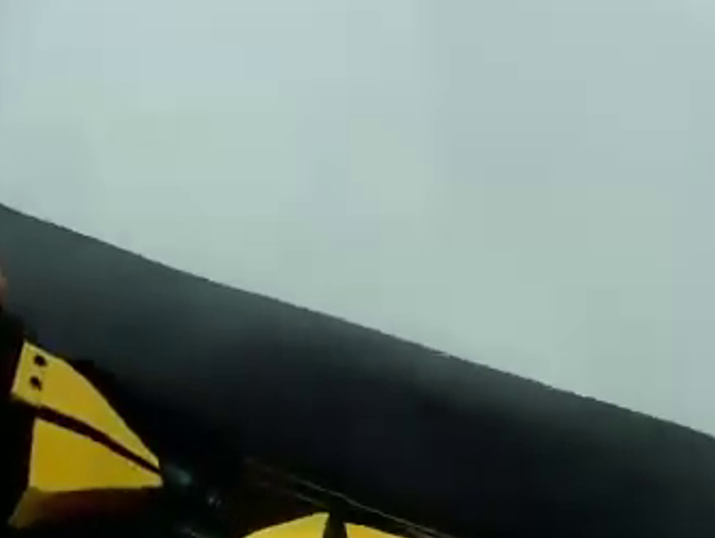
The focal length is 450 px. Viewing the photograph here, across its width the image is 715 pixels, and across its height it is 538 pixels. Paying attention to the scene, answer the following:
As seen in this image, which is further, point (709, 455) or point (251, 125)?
point (251, 125)

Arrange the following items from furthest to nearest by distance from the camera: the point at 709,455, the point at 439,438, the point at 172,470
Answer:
the point at 709,455 > the point at 439,438 > the point at 172,470

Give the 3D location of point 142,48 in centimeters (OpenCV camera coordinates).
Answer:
(-24.2, -26.1, 43.5)

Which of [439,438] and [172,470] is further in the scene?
[439,438]

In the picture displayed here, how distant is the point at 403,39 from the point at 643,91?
0.200m

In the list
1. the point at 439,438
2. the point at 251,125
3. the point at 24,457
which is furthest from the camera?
the point at 251,125

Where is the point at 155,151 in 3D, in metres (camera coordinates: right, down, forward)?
(-0.218, -0.133, 0.448)

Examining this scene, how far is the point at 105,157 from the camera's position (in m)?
0.476

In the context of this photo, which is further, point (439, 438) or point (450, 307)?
point (450, 307)

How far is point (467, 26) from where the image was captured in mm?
326

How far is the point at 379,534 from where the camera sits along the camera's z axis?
0.095 meters

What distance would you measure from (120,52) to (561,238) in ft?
1.685

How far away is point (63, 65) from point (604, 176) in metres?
0.655

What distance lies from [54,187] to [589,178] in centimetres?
63.2

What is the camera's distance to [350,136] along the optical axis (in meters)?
0.375

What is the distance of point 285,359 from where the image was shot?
0.887 ft

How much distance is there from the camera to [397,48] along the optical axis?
0.348 metres

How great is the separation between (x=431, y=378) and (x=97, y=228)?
44.3cm

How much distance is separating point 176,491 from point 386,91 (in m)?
0.331

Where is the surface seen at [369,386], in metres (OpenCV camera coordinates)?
(0.007, 0.068, 0.254)

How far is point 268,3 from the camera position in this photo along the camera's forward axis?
0.378 metres

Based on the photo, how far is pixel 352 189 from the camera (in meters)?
0.382

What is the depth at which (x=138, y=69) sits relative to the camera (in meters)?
0.441
